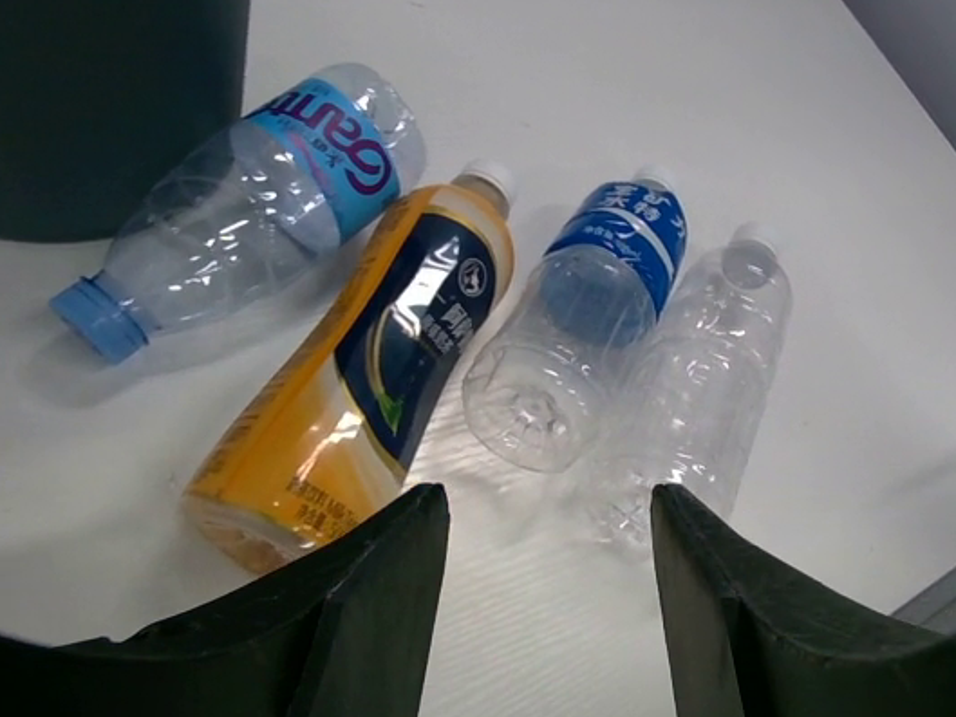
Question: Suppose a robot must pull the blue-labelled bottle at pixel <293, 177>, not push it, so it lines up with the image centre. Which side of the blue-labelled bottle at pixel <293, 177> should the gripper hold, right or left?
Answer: right

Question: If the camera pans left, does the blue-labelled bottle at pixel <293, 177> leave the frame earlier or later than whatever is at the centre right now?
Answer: later

